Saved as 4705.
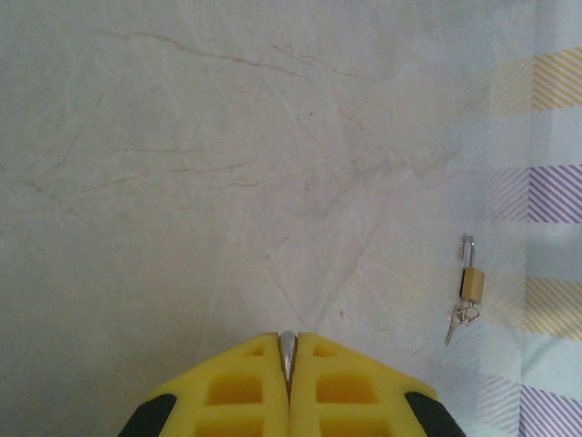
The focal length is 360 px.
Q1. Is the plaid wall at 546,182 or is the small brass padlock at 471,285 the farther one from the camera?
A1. Of the plaid wall at 546,182 and the small brass padlock at 471,285, the one with the larger depth is the plaid wall.

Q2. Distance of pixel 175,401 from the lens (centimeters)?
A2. In camera coordinates, pixel 175,401 has a depth of 6 centimetres.

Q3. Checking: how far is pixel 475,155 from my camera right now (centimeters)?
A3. The distance from the camera to pixel 475,155 is 29 centimetres.

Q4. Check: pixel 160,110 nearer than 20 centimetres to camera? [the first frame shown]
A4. Yes.

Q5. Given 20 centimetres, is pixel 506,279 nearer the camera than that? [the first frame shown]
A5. No.

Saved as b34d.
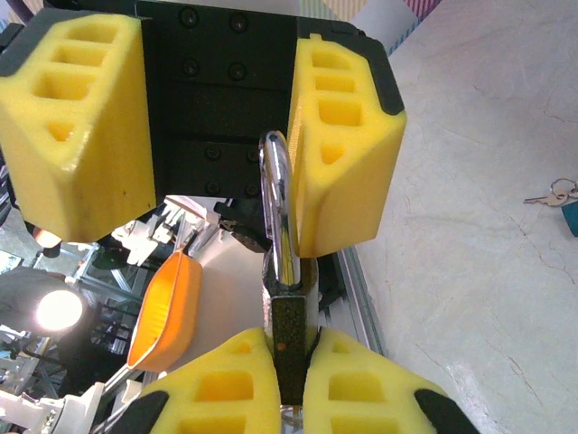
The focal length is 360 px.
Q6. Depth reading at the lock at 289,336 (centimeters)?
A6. Looking through the camera, the lock at 289,336 is about 8 centimetres away.

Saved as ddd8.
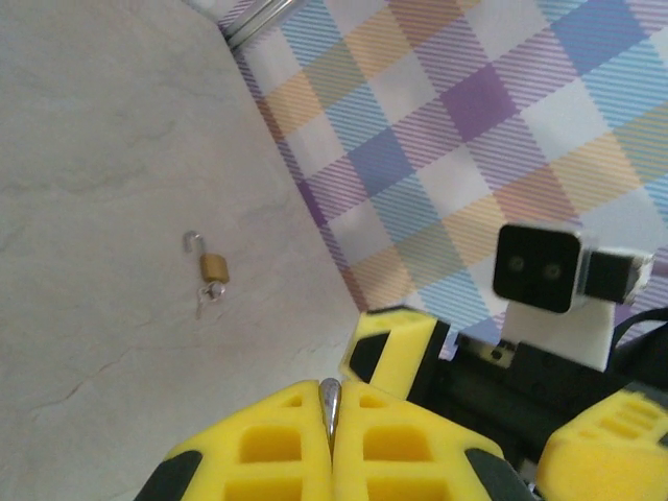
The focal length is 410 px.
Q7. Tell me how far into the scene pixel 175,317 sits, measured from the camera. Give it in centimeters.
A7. The estimated depth of pixel 175,317 from the camera is 31 centimetres.

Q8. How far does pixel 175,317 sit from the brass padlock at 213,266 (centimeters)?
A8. Going straight from the brass padlock at 213,266 to pixel 175,317 covers 7 centimetres.

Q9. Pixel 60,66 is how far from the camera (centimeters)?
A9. In camera coordinates, pixel 60,66 has a depth of 33 centimetres.

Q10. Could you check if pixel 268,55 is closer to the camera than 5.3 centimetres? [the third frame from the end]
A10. No.

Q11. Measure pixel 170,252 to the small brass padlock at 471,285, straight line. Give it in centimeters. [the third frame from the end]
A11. The real-world distance between pixel 170,252 and the small brass padlock at 471,285 is approximately 25 centimetres.

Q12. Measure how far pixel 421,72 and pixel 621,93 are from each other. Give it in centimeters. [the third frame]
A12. The distance of pixel 421,72 from pixel 621,93 is about 28 centimetres.

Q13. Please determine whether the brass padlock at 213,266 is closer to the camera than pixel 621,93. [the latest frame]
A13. Yes.

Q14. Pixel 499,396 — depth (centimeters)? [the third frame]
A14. The z-distance from the camera to pixel 499,396 is 21 centimetres.

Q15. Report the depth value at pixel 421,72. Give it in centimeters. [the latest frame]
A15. Along the camera's viewing axis, pixel 421,72 is 66 centimetres out.

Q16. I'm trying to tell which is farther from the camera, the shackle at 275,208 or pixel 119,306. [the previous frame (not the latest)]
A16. Of the shackle at 275,208 and pixel 119,306, the one farther from the camera is pixel 119,306.

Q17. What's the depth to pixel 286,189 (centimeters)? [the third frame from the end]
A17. The range from the camera to pixel 286,189 is 12 centimetres.

